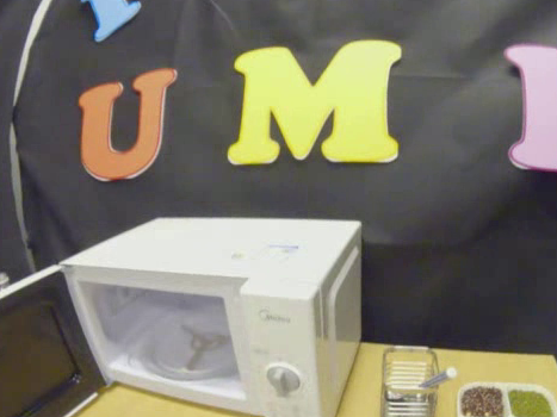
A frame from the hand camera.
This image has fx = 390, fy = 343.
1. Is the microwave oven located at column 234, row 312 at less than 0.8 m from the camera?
yes
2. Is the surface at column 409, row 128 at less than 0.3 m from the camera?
no
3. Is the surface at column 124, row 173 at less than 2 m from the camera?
yes
